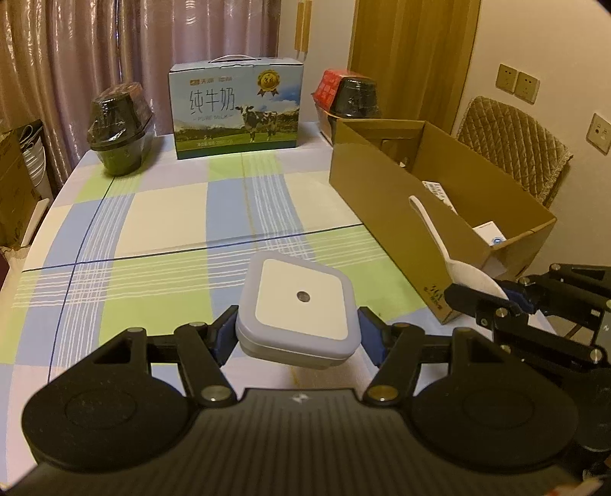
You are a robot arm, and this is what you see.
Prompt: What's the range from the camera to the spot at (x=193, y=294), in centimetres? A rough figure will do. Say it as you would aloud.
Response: thirty-three centimetres

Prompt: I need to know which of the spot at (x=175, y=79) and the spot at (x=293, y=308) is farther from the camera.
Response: the spot at (x=175, y=79)

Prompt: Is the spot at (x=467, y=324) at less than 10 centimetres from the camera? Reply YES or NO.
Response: NO

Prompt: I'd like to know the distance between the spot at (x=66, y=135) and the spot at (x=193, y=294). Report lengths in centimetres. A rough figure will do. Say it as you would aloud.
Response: one hundred fifty-one centimetres

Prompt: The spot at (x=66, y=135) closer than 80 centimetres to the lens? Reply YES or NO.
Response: NO

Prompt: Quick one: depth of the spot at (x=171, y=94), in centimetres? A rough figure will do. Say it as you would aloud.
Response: forty-six centimetres

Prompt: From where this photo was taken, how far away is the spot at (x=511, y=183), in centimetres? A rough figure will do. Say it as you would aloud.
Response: thirty-six centimetres

